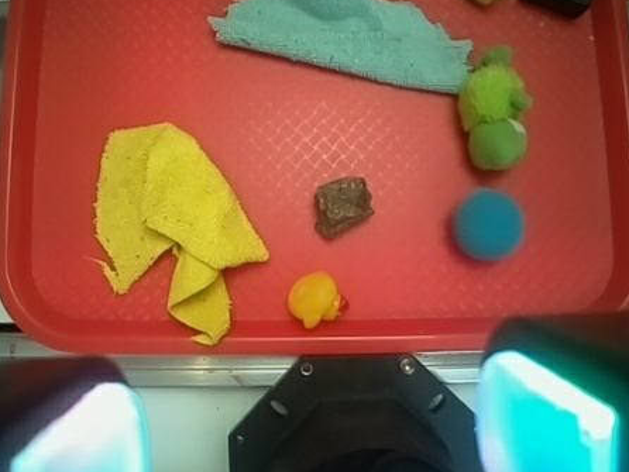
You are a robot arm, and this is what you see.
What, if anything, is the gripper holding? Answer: Nothing
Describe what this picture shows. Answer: A red tray seen from above holds a yellow cloth, a teal cloth, a green plush toy, a blue ball, a small yellow rubber duck and a brown rock-like lump, with parts of a gripper at the bottom edge.
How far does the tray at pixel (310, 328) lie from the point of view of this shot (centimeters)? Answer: approx. 28.4 centimeters
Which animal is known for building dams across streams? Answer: Beavers are known for building dams across streams.
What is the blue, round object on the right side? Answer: It is a blue ball.
